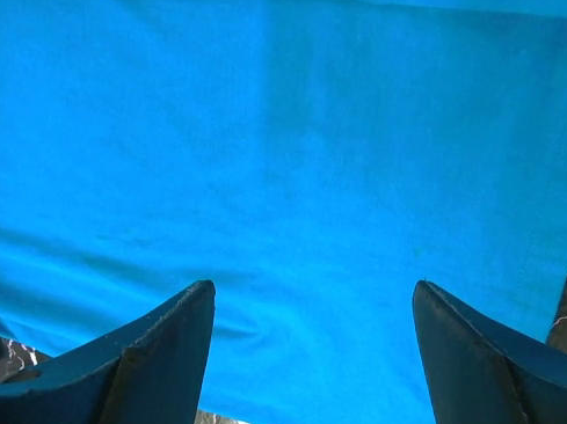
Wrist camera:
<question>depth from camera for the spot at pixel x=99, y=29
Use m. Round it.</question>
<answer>0.24</answer>
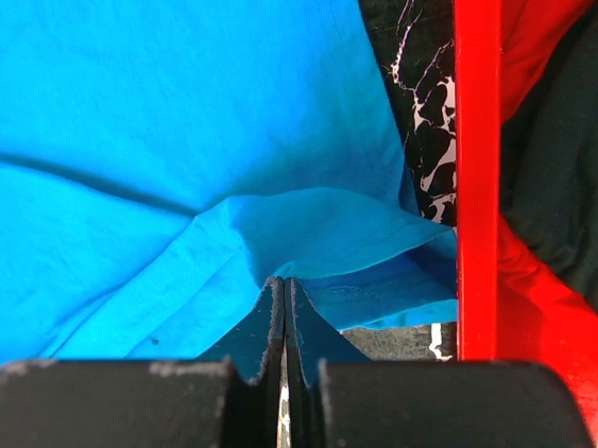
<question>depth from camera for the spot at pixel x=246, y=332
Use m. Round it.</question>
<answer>0.09</answer>
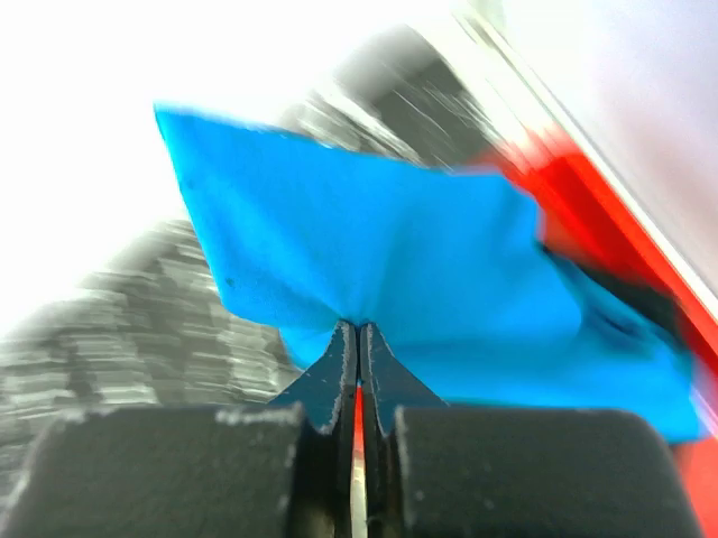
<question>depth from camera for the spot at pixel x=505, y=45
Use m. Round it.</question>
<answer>0.52</answer>
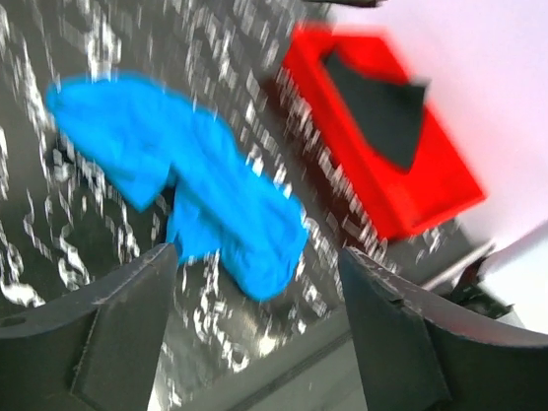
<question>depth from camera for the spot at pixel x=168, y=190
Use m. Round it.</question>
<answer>0.52</answer>
